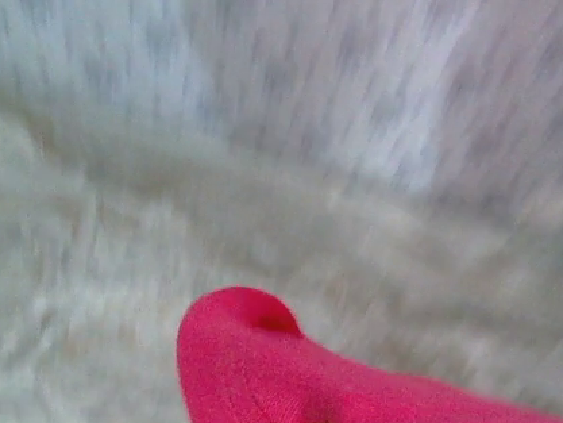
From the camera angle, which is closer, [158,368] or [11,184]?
[158,368]

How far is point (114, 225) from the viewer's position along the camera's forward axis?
512 millimetres

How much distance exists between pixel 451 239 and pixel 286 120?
0.775ft

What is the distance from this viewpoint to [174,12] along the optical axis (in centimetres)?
50.6

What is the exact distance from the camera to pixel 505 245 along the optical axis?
0.631m

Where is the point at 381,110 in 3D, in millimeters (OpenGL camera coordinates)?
(104, 104, -551)

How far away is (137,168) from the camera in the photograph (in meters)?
0.559

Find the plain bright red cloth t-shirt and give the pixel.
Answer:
(297, 379)

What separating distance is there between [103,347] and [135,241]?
0.355 ft

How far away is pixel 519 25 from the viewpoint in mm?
459

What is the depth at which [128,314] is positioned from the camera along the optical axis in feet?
1.522

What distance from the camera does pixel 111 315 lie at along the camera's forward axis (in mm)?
459

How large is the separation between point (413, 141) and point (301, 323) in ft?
0.771

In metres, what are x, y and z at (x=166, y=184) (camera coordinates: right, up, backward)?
(-0.116, 0.027, -0.557)

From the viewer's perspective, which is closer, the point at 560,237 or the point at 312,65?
the point at 312,65

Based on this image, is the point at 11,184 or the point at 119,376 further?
the point at 11,184

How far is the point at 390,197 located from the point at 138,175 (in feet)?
0.933

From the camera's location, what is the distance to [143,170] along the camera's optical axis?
0.559m
